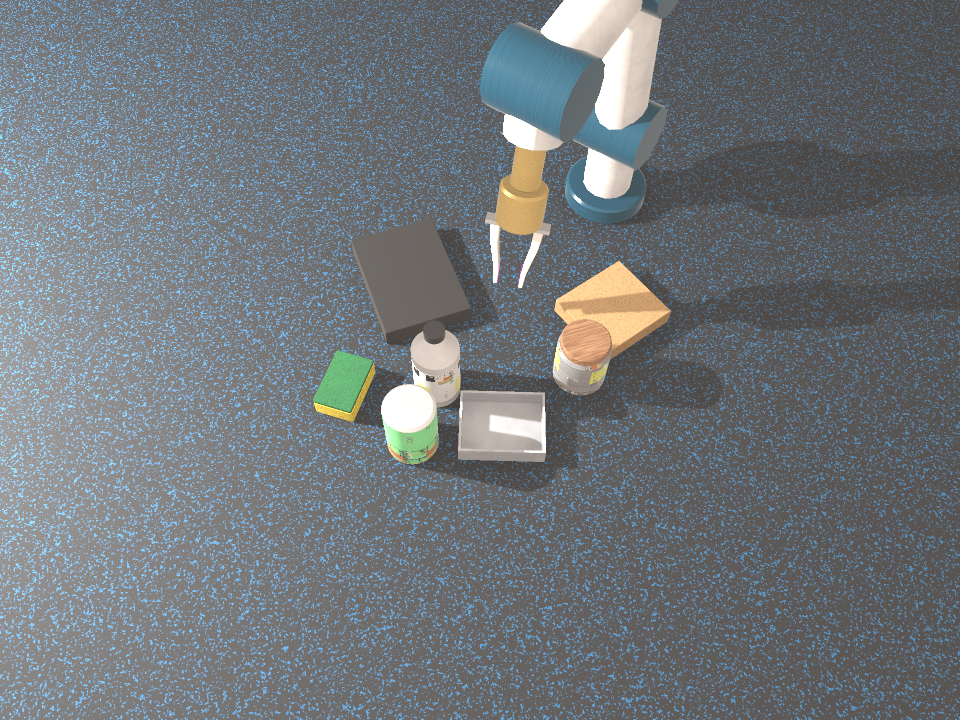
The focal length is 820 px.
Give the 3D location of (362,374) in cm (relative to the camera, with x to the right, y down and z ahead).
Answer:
(-17.3, 2.1, 121.2)

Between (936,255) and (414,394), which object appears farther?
(936,255)

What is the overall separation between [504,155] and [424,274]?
0.326m

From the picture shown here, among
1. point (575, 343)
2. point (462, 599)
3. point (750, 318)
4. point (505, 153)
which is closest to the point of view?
point (462, 599)

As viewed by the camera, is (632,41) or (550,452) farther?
(550,452)

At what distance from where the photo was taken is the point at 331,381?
120.6 centimetres

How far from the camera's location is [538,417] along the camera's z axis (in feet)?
3.987

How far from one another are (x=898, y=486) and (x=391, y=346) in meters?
0.768

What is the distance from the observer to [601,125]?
126.9 centimetres

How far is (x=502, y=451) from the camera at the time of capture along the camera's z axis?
1.156 meters

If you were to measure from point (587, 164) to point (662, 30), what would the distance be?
0.503 m

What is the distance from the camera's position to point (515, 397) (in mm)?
1213

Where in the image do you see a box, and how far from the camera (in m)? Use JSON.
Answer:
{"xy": [410, 279], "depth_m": 1.307}

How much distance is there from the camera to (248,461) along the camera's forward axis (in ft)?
3.856

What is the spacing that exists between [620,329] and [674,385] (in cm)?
11.8

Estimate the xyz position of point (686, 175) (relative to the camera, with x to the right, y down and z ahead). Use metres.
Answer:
(0.371, -0.331, 1.475)

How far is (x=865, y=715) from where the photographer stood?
101.2cm

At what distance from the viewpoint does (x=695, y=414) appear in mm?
1225
